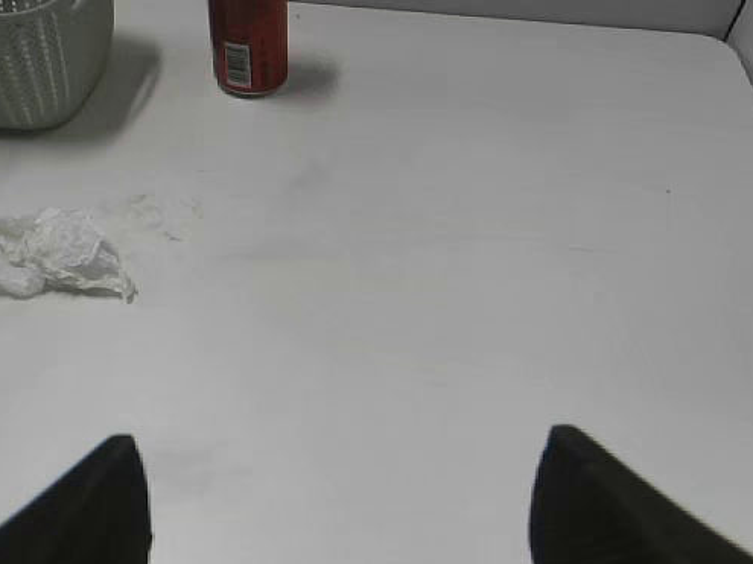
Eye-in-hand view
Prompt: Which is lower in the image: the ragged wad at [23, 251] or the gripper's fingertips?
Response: the gripper's fingertips

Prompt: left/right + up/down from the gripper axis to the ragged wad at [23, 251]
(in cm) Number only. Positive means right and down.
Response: -17.7, 5.9

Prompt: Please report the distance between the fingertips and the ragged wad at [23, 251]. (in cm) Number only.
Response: 36.4

